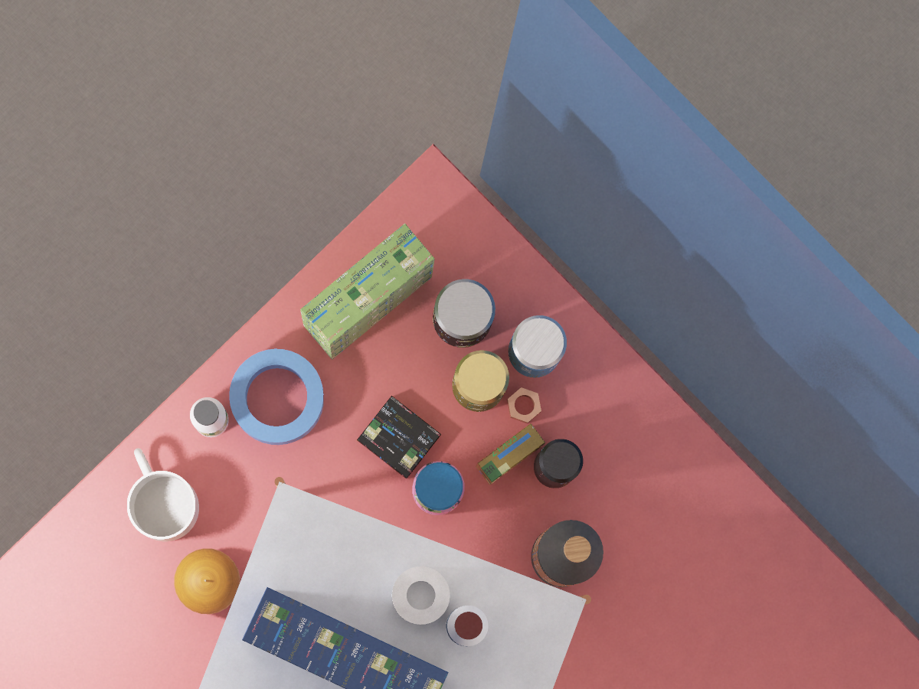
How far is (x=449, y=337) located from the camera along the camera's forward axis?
3721 mm

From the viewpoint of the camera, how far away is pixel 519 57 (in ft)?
12.289

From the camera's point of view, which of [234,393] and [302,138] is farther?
[302,138]

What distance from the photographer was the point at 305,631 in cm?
324.2

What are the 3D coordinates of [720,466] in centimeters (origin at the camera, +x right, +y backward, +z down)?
(32.5, -380.4, 15.2)

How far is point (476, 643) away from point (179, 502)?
59.5 cm

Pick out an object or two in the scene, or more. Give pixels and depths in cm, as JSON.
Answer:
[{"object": "box", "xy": [335, 648], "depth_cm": 324.1}]

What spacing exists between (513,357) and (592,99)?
35.1 cm

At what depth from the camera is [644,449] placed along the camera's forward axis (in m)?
3.803

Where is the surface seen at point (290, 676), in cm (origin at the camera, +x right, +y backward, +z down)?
(-18.7, -338.7, 36.8)

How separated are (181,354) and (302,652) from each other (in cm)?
154.7

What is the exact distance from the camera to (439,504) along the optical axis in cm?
369.4

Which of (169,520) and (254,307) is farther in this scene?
(254,307)

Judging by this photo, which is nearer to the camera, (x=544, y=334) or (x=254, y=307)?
(x=544, y=334)

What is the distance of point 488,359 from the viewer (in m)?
3.686

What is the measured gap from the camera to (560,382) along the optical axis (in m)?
3.808

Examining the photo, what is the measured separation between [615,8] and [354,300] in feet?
4.369

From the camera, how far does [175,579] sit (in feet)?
12.202
